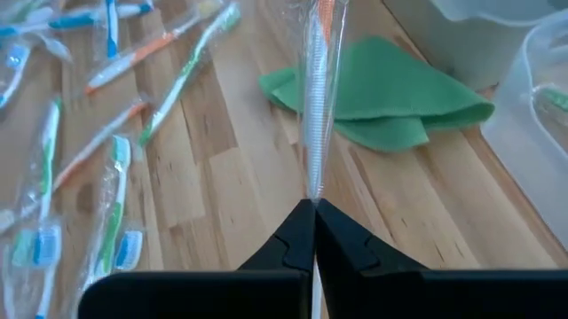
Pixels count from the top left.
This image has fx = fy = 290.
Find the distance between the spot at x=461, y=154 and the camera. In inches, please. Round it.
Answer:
9 inches.
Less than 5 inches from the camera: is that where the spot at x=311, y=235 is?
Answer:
Yep.
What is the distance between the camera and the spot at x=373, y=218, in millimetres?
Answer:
221 millimetres.
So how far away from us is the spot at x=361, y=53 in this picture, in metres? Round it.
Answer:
0.27 metres.
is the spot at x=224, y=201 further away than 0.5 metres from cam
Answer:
Nope.
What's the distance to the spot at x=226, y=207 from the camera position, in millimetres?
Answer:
242 millimetres.
